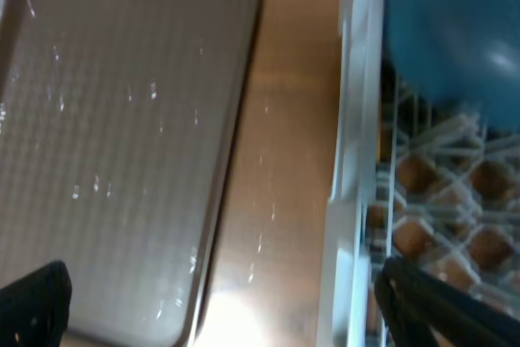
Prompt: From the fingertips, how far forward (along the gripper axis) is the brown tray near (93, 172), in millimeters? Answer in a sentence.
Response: Counting only the direction the gripper points, the brown tray near (93, 172) is ahead of the jaw tips by 227 millimeters.

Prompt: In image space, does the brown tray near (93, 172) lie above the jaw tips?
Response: Yes.

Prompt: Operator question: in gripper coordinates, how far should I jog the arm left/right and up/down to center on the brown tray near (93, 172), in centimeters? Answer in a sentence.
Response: Aligning the claw with the brown tray near (93, 172) in gripper coordinates takes 13.3 centimeters to the left and 6.6 centimeters down.

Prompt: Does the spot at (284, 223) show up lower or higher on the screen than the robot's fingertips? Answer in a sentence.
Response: In the picture, the spot at (284, 223) appears higher than the robot's fingertips.

